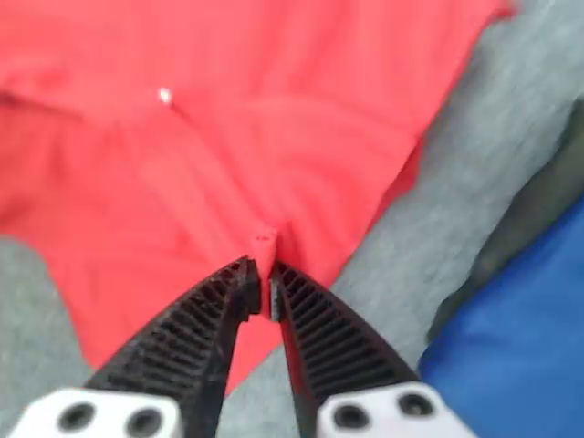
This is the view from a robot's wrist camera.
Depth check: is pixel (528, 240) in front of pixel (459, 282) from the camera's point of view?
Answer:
yes
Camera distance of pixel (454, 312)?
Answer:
19.4 cm
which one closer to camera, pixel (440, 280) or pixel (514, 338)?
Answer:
pixel (514, 338)
